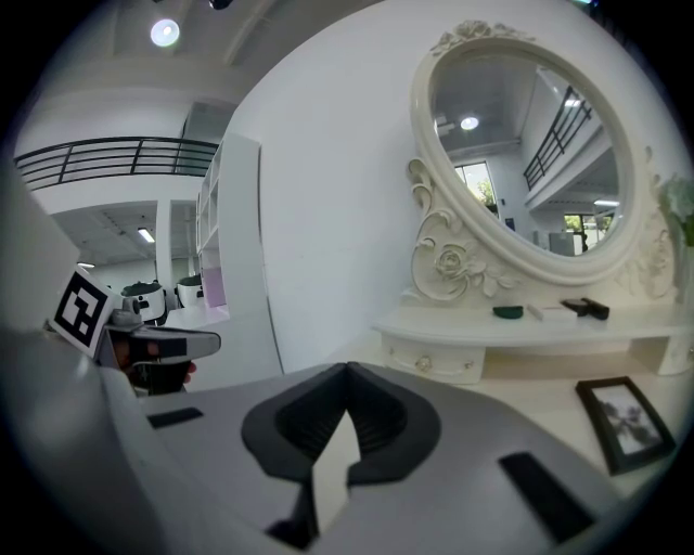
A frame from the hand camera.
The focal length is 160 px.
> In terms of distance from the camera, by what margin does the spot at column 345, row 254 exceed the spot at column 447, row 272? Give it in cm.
Approx. 24.1 centimetres
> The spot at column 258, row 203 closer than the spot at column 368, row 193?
No
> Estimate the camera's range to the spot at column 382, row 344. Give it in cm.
Approx. 28.7 centimetres
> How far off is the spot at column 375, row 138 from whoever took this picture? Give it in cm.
Approx. 39.4 centimetres
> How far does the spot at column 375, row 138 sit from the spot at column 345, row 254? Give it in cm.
Approx. 37.3 centimetres
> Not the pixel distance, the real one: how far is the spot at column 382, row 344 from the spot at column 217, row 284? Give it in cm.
Approx. 136.9 centimetres
